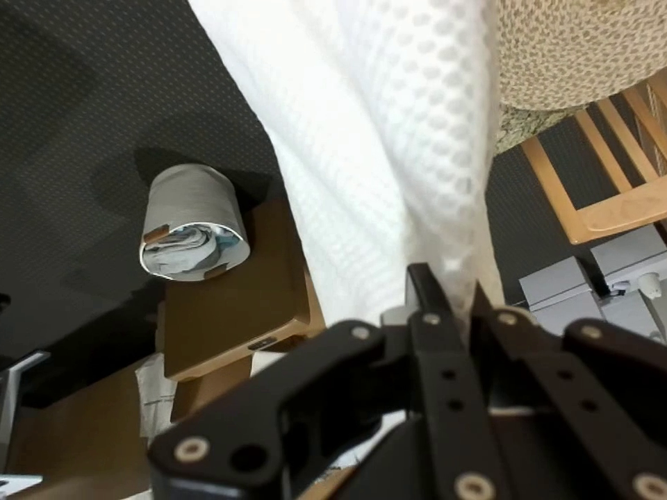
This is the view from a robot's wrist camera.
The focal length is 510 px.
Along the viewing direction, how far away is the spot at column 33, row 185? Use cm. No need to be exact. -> Around 200 cm.
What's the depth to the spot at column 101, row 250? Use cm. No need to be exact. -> Around 240 cm.
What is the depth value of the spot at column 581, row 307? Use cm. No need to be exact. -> Around 307 cm.
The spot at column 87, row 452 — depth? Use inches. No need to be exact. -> Around 110 in.
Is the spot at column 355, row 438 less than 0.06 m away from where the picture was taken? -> No.
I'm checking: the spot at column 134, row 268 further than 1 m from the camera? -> Yes.
